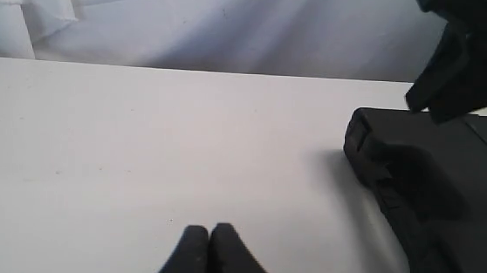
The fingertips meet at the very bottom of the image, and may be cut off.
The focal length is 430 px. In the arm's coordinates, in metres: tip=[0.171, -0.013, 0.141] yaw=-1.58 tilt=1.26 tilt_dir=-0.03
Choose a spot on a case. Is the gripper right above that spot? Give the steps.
Case: at (444, 229)
Where the gripper would land: below the picture
Error right in the picture ≈ 0.176 m
Error up in the picture ≈ 0.138 m
Picture right, in the arm's axes = (cos(yaw), sin(yaw)) = (cos(-1.58), sin(-1.58)) = (-0.009, -1.000)
Picture up, in the arm's axes = (-sin(yaw), cos(yaw)) = (1.000, -0.009)
Move = error right × picture right + error up × picture up = 0.176 × (-0.009, -1.000) + 0.138 × (1.000, -0.009) = (0.136, -0.177) m
New position = tip + move = (0.171, -0.013) + (0.136, -0.177) = (0.307, -0.190) m
Distance to move = √(0.136² + (-0.177)²) = 0.223 m
Lined up (within 0.02 m)? 0.223 ≥ 0.02, so no
